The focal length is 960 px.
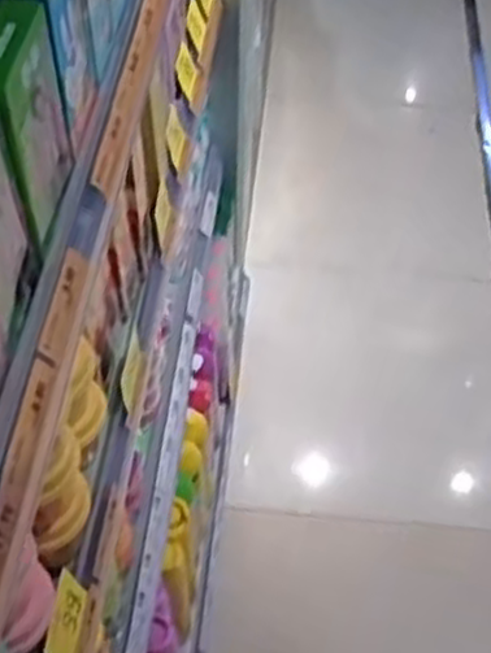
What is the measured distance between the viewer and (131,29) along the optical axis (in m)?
0.842

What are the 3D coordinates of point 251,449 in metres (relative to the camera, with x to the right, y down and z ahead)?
(0.014, 0.320, 2.517)

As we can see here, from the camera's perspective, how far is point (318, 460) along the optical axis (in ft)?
8.414

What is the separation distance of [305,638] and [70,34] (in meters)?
1.367

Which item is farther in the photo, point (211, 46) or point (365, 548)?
point (365, 548)

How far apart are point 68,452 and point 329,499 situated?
1922 mm

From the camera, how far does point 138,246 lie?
996 mm

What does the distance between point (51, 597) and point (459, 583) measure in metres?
1.143

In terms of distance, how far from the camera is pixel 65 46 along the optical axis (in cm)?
62.0

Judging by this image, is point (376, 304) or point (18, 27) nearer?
point (18, 27)

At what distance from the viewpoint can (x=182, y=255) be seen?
4.746 ft

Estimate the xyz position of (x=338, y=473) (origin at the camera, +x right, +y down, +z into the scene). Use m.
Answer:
(0.245, 0.387, 2.562)

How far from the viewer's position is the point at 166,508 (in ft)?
4.065

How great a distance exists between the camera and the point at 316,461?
257.1cm

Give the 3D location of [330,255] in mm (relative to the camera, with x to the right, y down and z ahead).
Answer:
(184, -156, 2078)

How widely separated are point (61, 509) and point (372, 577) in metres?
1.095

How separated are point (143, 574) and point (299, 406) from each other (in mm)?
1315

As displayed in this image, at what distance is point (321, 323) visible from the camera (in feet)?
7.346

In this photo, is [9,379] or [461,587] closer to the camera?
[9,379]

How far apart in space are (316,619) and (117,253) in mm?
1041

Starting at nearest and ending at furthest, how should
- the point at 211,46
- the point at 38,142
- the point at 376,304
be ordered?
the point at 38,142 → the point at 211,46 → the point at 376,304

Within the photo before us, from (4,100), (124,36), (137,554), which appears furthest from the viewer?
(137,554)

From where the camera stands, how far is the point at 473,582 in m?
1.738
